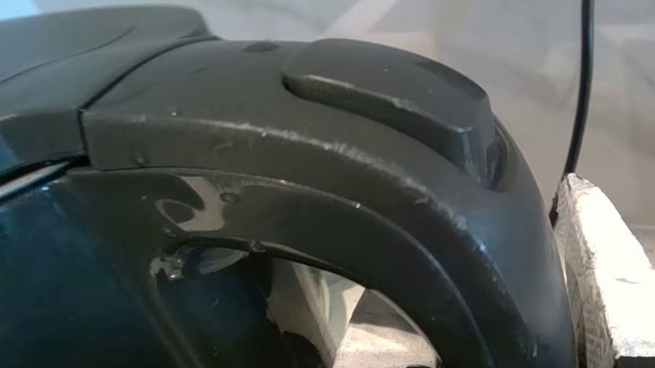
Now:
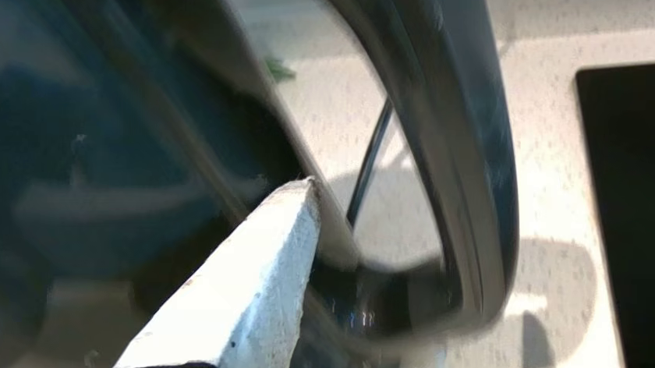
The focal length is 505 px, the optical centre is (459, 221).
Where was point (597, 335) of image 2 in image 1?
out of view
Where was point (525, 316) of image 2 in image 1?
out of view
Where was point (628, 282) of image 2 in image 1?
out of view
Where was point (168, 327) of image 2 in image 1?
on the gripper
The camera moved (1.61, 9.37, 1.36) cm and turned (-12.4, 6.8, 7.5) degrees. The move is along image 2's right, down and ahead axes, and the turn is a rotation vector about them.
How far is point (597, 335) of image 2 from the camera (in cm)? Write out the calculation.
In image 1: out of view, so can't triangulate
Estimated depth ~ 25.1 cm
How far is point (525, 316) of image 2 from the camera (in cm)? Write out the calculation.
In image 1: out of view, so can't triangulate
Estimated depth ~ 26.3 cm
